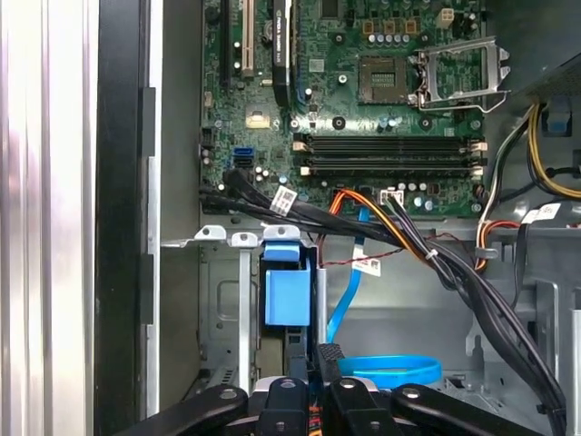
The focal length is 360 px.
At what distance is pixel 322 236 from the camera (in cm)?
26.2

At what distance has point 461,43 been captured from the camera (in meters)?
0.292

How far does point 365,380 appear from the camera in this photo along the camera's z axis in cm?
12.2

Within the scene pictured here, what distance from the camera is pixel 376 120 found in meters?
0.312

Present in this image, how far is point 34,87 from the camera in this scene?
34.0 cm

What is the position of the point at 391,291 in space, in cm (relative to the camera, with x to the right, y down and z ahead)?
(9.4, 6.3, 32.7)

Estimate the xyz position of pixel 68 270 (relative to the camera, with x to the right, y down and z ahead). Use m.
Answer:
(-0.206, 0.045, 0.336)

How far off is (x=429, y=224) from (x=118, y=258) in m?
0.255

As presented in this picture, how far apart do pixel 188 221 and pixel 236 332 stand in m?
0.115

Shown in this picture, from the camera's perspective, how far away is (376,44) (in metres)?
0.313

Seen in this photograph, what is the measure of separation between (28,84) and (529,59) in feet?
1.413

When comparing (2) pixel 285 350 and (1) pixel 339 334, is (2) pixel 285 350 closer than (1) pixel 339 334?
Yes

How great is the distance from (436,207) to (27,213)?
0.375m

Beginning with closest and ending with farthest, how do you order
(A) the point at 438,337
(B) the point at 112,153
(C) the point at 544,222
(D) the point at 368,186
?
(B) the point at 112,153, (C) the point at 544,222, (D) the point at 368,186, (A) the point at 438,337

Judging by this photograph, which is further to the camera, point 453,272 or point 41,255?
point 41,255

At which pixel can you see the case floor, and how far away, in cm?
(418, 316), 32.6 cm

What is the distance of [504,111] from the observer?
31.6 centimetres

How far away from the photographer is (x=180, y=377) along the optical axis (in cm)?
26.0
